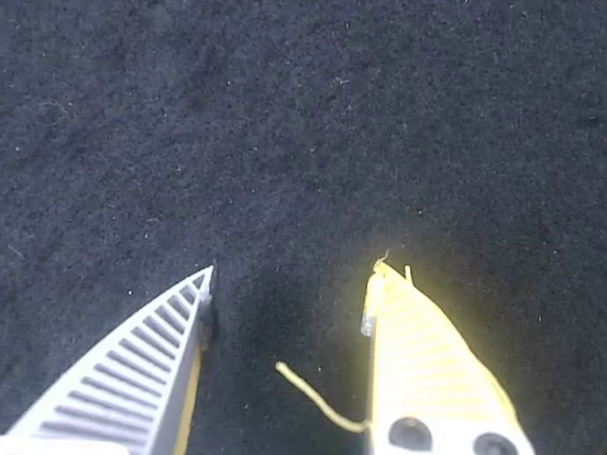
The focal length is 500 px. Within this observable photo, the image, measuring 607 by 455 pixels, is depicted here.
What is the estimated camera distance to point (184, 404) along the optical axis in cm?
9.0

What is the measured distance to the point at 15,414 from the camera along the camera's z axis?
0.136 m

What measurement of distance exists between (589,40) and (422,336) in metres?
0.147

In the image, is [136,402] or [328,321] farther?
[328,321]

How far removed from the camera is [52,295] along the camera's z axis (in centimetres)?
14.3

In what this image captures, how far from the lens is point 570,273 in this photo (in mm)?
171

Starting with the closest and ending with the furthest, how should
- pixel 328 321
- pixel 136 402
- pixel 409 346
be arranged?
pixel 136 402, pixel 409 346, pixel 328 321

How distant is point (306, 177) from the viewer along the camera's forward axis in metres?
0.161

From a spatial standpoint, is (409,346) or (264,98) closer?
(409,346)

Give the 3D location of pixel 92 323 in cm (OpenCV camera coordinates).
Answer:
(-6.1, 2.8, 14.3)

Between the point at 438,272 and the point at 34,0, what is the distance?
15.8 centimetres

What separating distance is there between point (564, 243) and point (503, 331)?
3.7cm

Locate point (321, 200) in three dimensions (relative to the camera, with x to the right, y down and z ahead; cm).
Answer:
(0.6, -0.9, 16.1)

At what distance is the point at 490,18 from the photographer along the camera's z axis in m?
0.183

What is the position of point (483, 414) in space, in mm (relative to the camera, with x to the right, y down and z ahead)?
(29, 30, 84)

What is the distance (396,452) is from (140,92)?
129 mm

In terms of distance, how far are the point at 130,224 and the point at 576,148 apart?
6.01 inches

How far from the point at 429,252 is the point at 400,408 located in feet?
0.276

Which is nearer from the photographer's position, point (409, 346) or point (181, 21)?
point (409, 346)

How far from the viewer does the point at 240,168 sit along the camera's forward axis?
0.158m

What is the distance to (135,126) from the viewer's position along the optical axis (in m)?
0.155

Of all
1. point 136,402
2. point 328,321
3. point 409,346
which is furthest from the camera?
point 328,321

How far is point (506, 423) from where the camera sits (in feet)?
0.268
